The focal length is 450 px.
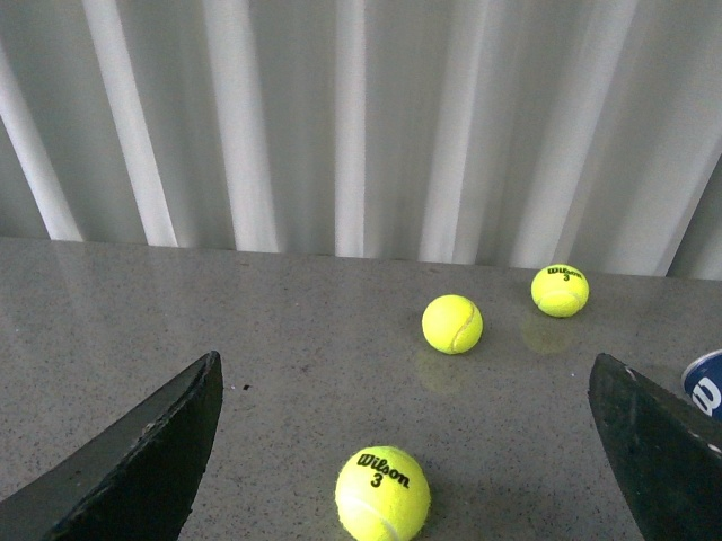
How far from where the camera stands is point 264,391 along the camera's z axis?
450mm

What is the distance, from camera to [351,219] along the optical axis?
665 mm

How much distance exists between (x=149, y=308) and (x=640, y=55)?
673 millimetres

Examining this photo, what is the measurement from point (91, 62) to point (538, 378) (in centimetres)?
66.0

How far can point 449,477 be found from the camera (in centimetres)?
37.5

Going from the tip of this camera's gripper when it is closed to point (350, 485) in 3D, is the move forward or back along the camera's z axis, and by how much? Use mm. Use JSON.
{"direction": "forward", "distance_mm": 200}

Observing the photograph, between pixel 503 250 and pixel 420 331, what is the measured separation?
237 millimetres

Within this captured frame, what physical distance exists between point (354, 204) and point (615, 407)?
0.578m

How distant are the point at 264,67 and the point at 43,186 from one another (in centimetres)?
38.2

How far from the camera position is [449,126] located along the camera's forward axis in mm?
588

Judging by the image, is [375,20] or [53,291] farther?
[53,291]

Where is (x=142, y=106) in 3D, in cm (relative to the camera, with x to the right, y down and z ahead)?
(-27.9, -21.9, 57.1)

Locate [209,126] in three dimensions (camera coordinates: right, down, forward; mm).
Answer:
(-206, -205, 611)

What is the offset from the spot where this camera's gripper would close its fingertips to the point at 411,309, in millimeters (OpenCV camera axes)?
(56, 20, 482)

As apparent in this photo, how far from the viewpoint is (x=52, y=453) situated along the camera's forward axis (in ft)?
1.250

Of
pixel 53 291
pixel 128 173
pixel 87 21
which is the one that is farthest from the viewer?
pixel 128 173

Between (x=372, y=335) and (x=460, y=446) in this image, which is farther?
(x=372, y=335)

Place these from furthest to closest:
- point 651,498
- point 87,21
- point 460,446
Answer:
point 87,21 → point 460,446 → point 651,498

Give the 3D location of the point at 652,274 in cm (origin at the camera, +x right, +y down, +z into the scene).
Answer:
(44.5, -0.4, 68.1)

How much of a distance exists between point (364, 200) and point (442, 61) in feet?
0.671

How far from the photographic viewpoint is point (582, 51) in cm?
53.4

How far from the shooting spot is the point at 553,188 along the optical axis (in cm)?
62.2

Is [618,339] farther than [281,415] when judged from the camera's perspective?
Yes

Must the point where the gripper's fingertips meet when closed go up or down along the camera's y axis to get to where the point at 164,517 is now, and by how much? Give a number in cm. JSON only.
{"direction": "down", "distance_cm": 2.0}

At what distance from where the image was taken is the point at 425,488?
1.031 ft

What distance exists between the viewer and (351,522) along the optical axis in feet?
0.969

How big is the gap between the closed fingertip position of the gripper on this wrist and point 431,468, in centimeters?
31.7
